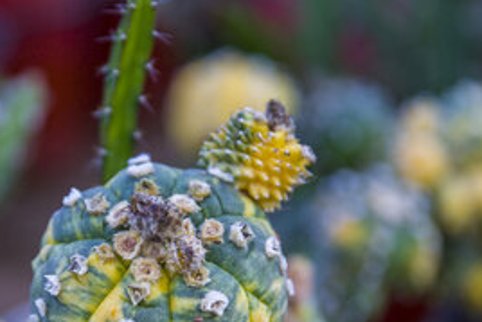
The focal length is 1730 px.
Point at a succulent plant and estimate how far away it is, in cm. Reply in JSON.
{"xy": [159, 286], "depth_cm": 33.9}
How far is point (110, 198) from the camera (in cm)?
34.7
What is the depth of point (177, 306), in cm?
33.8
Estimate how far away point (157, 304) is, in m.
0.338
